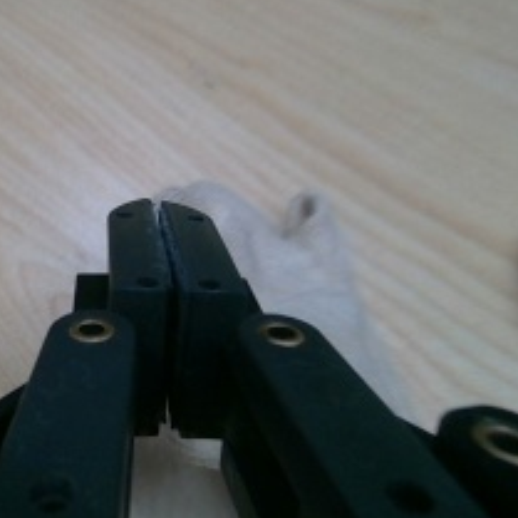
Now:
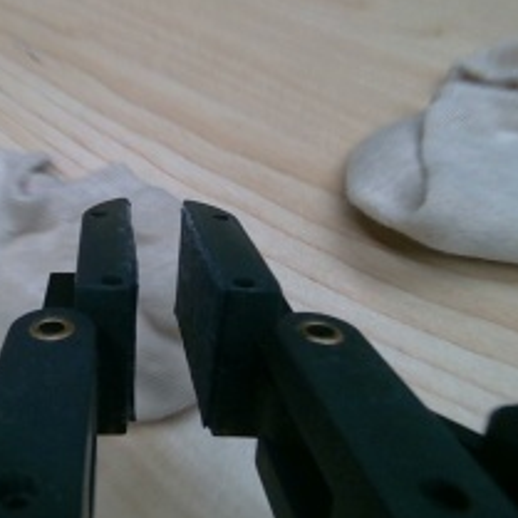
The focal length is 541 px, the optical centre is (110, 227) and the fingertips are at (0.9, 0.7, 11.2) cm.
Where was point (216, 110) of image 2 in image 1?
[394, 163]
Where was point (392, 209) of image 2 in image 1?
out of view
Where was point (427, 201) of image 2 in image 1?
out of view
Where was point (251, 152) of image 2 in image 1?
[433, 212]
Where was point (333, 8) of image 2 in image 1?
[504, 70]
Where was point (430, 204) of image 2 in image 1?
out of view
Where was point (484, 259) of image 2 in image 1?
out of view
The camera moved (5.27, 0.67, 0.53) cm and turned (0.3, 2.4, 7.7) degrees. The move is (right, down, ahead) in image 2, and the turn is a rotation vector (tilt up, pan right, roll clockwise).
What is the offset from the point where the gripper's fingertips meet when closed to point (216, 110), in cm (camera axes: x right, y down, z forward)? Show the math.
In image 1: (394, 163)
Lens distortion: small
Without the rotation = (394, 163) rotated by (-0.3, -2.4, -7.7) degrees = (355, 132)
Parallax in x = 355 - 216 = 139 px
Pixels from centre = 355 - 110 = 245 px
Depth = (focal length * move right - pixels from centre * move ahead) / parallax = (541 * 5.27 - 245 * 0.53) / 139 = (2851.07 - 129.85) / 139 = 2721.22 / 139 = 19.6 cm
Right of the camera = (x - centre x) * depth / focal length = (216 - 110) * 19.6 / 541 = 3.8 cm
Down from the camera = (y - centre y) * depth / focal length = (110 - 227) * 19.6 / 541 = -4.2 cm
Offset = (right, down, depth) - fingertips = (3.8, -4.2, 19.6) - (0.9, 0.7, 11.2) = (2.9, -4.9, 8.4) cm
Would closing now pinch that exact spot? no
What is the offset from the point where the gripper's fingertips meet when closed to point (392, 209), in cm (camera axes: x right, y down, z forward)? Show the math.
In image 1: out of view, so can't triangulate
Estimated depth ≈ 14.5 cm
Right of the camera = (x - centre x) * depth / focal length = (392 - 110) * 14.5 / 541 = 7.6 cm
Down from the camera = (y - centre y) * depth / focal length = (209 - 227) * 14.5 / 541 = -0.5 cm
Offset = (right, down, depth) - fingertips = (7.6, -0.5, 14.5) - (0.9, 0.7, 11.2) = (6.7, -1.2, 3.3) cm
Would closing now pinch that exact spot? no
